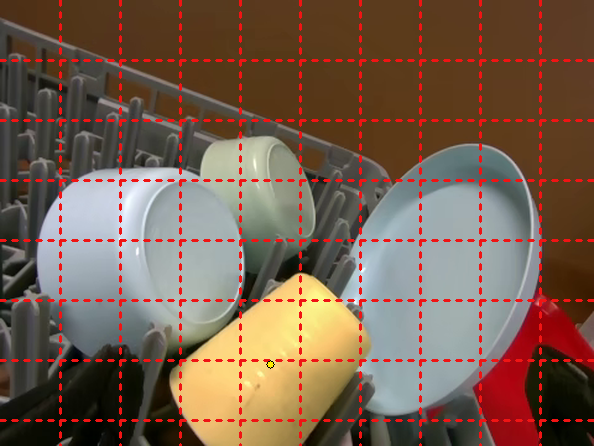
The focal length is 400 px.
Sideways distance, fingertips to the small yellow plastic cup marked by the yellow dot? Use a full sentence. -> Laterally, the small yellow plastic cup marked by the yellow dot lies away from the gripper tips by 2.9 centimetres to the left.
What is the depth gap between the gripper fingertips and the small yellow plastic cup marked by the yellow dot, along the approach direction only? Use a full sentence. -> Along the tool axis, the small yellow plastic cup marked by the yellow dot sits beyond the tool tip by 6.7 centimetres.
